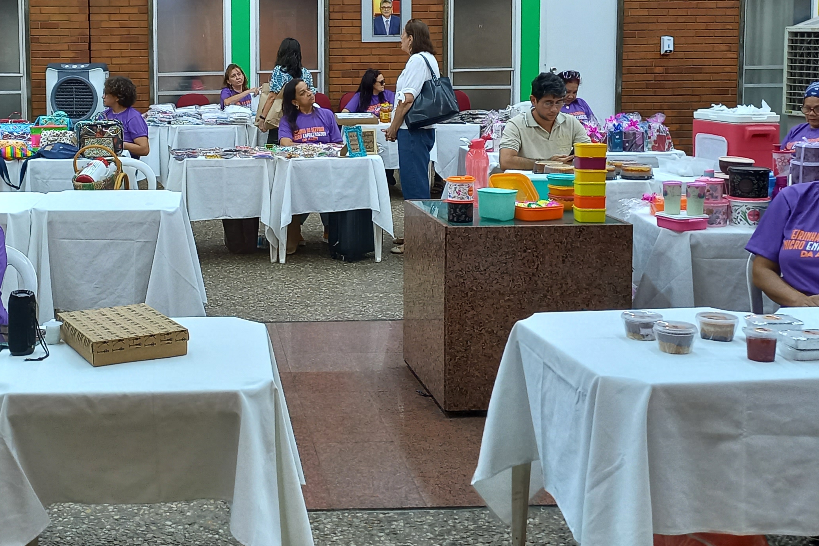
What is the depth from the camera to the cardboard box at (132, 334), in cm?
300.6
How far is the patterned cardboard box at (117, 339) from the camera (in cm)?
300.6
